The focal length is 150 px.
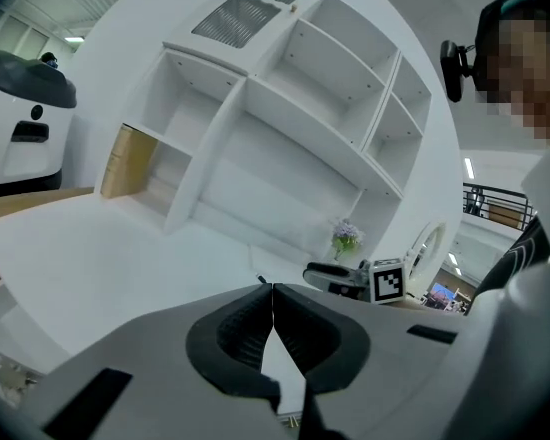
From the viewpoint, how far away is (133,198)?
418 millimetres

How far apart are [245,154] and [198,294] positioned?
1.746 feet

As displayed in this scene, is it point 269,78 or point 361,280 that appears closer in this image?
point 361,280

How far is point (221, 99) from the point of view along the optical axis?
18.44 inches

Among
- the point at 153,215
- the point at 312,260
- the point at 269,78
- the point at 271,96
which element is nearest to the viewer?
the point at 271,96

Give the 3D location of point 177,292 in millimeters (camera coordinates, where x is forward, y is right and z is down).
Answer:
(260, -196, 150)

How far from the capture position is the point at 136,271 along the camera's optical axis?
0.232 meters

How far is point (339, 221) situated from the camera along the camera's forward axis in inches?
30.39

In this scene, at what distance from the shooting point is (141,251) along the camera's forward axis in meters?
0.282

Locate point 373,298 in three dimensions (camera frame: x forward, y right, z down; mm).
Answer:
(210, 161, 130)

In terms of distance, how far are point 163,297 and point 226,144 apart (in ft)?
1.860

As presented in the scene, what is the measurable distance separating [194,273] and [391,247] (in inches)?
30.03

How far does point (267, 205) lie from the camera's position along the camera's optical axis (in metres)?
0.672

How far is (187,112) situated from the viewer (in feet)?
1.601

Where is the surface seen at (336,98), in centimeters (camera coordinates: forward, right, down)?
(57.9, 30.3, -58.5)

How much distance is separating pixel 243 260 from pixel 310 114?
0.520 meters

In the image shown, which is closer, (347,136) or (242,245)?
(347,136)

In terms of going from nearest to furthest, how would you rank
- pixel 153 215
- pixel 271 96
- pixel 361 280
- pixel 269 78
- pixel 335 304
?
pixel 335 304 → pixel 361 280 → pixel 271 96 → pixel 153 215 → pixel 269 78

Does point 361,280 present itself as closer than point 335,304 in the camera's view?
No

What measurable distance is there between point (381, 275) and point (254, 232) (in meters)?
0.541

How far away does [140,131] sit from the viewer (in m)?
0.305

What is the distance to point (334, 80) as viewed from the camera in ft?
1.592

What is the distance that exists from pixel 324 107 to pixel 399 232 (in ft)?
2.208
